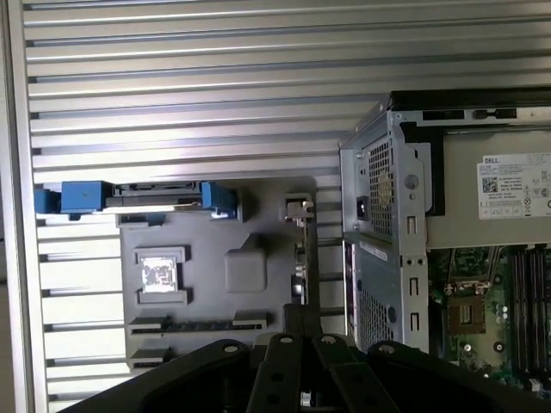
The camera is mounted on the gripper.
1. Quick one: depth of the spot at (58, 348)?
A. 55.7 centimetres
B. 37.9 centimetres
B
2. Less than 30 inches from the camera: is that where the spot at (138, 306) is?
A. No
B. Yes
B
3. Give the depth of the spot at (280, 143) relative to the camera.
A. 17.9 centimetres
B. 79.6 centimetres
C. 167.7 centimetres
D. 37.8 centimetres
D
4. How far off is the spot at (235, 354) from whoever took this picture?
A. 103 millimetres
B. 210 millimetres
A
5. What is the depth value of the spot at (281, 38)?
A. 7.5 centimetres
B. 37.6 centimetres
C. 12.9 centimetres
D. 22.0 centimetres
B
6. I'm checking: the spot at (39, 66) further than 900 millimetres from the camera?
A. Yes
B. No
B
